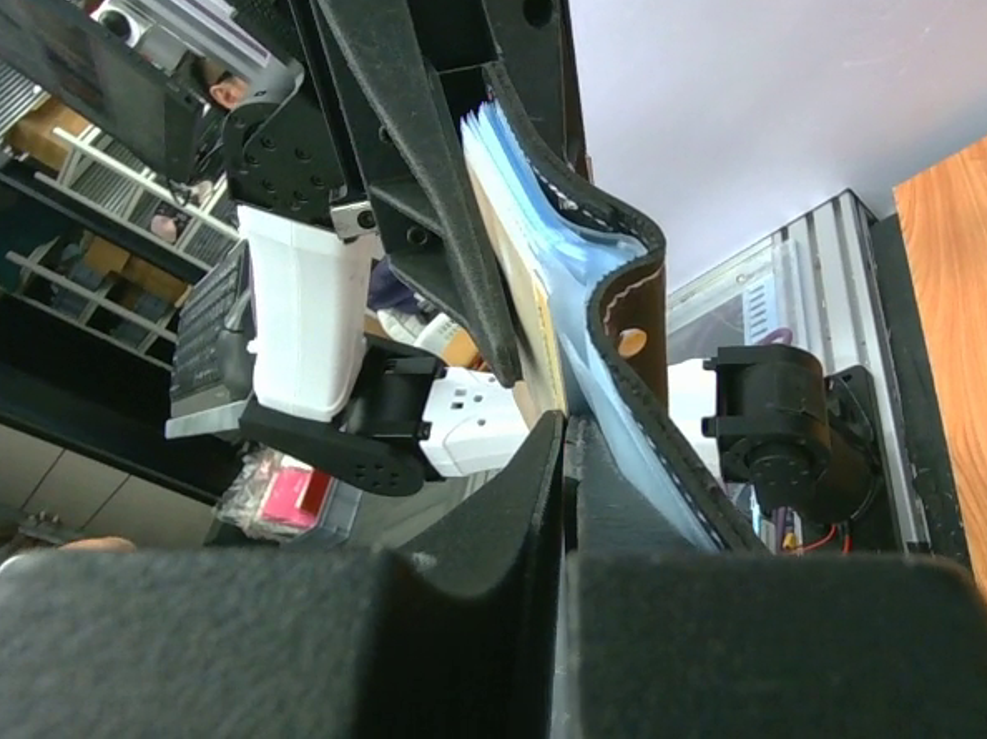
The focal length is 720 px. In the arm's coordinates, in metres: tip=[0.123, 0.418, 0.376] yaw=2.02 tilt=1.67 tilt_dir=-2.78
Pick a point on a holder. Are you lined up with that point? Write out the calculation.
Holder: pixel (642, 299)
Going straight down, the gripper lands: right of the picture
Offset right in the picture ≈ 0.034 m, after correcting for the viewing angle (in raw pixels, the point is left of the landing spot)
Offset up in the picture ≈ -0.001 m
Picture right, in the arm's axes = (cos(yaw), sin(yaw)) = (cos(2.02), sin(2.02)) = (-0.434, 0.901)
Picture up, in the arm's axes = (-sin(yaw), cos(yaw)) = (-0.901, -0.434)
Move = offset right × picture right + offset up × picture up = 0.034 × (-0.434, 0.901) + (-0.001) × (-0.901, -0.434) = (-0.014, 0.031) m
Goal = tip + move = (0.123, 0.418) + (-0.014, 0.031) = (0.109, 0.449) m
Distance to move = √((-0.014)² + 0.031²) = 0.034 m
Lined up (within 0.02 m)? 0.034 ≥ 0.02, so no
